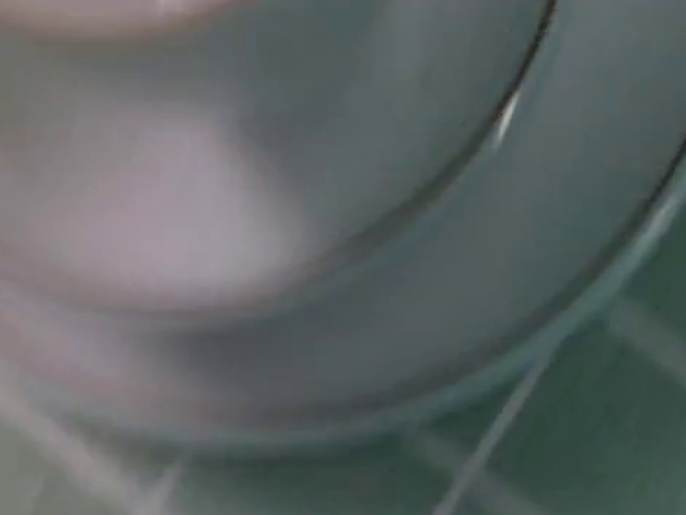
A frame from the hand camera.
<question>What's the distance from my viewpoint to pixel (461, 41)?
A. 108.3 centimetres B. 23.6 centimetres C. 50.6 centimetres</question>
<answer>B</answer>
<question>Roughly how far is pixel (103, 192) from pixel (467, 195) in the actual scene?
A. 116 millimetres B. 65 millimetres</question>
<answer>B</answer>
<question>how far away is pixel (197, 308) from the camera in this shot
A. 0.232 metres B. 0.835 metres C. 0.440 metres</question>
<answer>A</answer>
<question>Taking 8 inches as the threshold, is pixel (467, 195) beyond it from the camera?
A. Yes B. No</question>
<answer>A</answer>
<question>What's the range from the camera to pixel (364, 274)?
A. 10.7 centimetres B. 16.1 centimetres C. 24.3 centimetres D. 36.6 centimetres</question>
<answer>C</answer>
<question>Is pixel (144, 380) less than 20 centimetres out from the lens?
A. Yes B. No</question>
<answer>B</answer>
